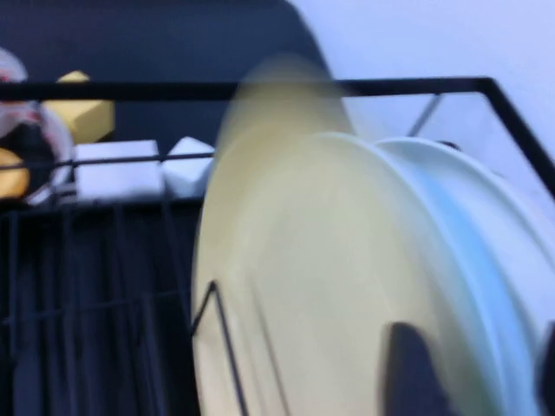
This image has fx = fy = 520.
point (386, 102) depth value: 0.480 metres
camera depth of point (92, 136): 0.386 metres
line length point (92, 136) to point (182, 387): 0.197 metres
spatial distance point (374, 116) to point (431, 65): 0.073 metres
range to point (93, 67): 0.438 metres
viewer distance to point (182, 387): 0.295 metres
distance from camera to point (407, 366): 0.094 metres
